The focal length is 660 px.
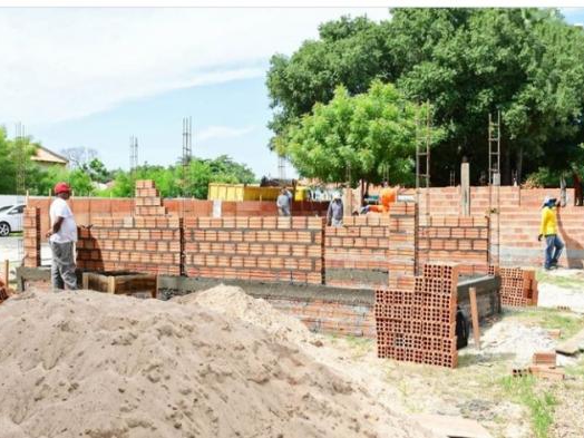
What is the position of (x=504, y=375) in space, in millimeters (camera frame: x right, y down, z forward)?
(1847, 1357, 5763)

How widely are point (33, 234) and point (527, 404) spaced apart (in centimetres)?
690

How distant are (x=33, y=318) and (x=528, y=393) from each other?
3687 mm

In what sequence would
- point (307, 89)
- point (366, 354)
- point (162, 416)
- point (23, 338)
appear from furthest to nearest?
point (307, 89) > point (366, 354) > point (23, 338) > point (162, 416)

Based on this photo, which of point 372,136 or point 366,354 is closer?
point 366,354

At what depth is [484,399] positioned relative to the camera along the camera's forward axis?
204 inches

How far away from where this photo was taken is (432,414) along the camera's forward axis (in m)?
4.87

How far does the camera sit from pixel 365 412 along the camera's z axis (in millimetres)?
4163

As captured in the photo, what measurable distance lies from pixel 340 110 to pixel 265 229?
18002 mm

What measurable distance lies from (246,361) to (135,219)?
16.1ft

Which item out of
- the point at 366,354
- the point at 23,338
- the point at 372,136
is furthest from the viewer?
the point at 372,136

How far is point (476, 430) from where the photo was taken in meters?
4.32

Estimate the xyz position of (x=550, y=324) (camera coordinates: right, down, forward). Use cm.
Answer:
(296, 122, 761)

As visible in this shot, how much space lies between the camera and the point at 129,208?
72.3 ft

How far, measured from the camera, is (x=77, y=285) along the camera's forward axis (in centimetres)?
843

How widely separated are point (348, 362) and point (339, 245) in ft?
5.75

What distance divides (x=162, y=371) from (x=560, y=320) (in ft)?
18.9

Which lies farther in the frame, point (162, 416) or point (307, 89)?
point (307, 89)

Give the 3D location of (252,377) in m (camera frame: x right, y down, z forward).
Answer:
(-0.23, 0.94, 3.93)

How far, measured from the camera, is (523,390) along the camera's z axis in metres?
5.25

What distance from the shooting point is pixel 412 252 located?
6.80m

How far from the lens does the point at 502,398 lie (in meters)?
5.18
